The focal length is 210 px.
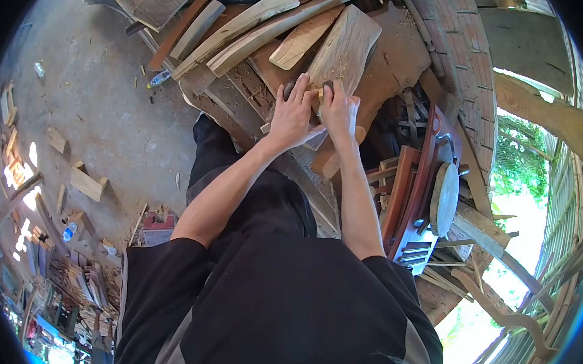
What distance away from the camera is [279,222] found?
43.4 centimetres

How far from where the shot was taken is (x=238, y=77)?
48.2cm

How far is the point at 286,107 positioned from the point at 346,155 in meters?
0.169

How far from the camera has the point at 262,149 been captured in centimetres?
41.2

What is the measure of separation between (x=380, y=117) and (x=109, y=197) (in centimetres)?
193.8

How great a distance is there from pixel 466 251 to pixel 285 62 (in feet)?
8.448

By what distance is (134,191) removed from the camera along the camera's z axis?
122.2 cm

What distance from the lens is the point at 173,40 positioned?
1.131ft

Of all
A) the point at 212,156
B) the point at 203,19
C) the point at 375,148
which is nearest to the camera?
the point at 203,19

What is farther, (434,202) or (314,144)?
(434,202)

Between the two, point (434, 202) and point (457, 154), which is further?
point (457, 154)

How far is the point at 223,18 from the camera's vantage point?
373mm

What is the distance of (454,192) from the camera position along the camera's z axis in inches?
26.60

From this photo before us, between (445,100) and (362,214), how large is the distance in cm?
91.7

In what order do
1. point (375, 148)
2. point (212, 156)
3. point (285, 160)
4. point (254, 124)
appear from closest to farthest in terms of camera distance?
point (212, 156) < point (254, 124) < point (285, 160) < point (375, 148)

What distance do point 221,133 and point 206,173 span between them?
0.229 m

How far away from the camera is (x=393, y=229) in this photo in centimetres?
64.4

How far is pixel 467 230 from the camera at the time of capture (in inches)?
40.60

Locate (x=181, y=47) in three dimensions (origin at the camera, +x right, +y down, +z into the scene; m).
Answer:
(-0.262, -0.320, 0.355)

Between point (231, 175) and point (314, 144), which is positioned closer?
point (231, 175)

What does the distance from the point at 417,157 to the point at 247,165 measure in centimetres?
56.3

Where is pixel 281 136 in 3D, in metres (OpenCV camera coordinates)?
(-0.022, -0.096, 0.422)

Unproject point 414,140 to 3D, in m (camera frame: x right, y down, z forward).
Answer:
(0.596, -0.206, 0.849)
